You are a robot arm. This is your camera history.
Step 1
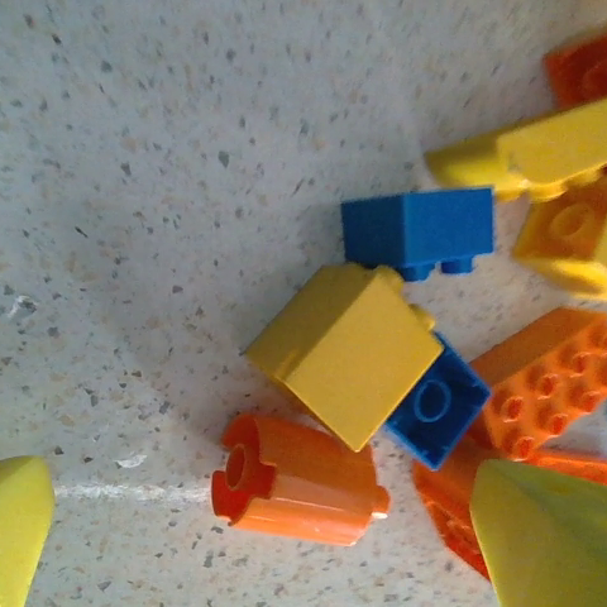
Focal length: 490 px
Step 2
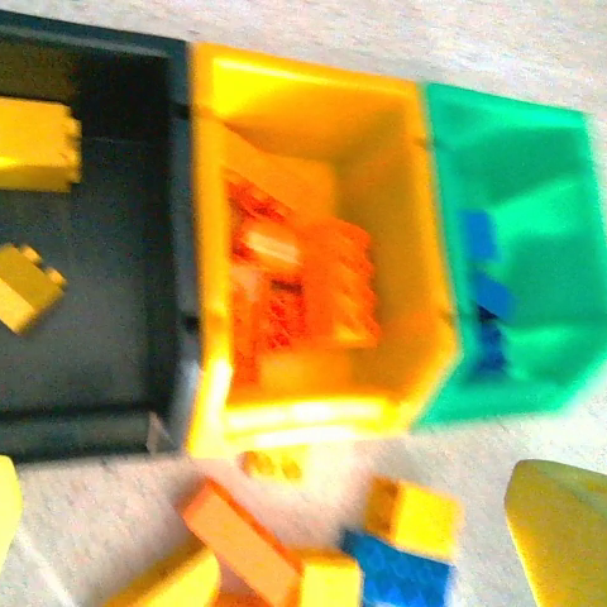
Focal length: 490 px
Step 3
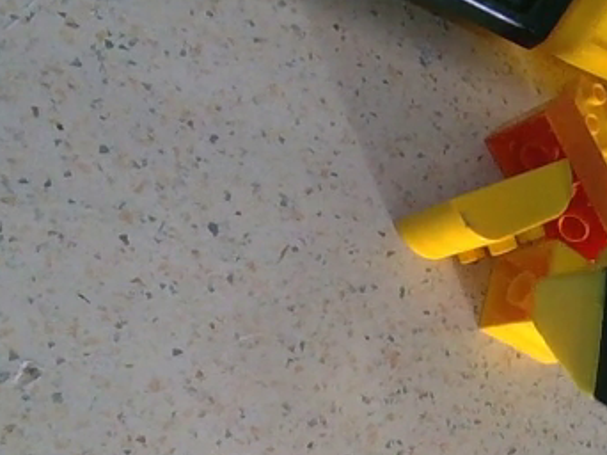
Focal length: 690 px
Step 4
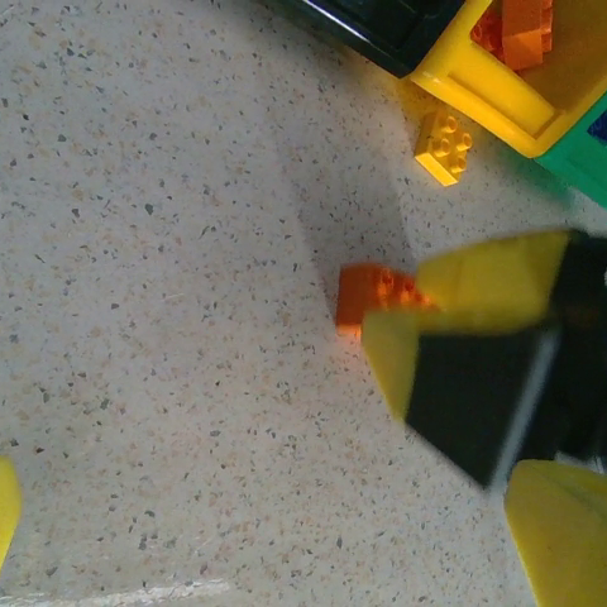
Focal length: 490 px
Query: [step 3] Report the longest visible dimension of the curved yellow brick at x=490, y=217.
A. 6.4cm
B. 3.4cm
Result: A
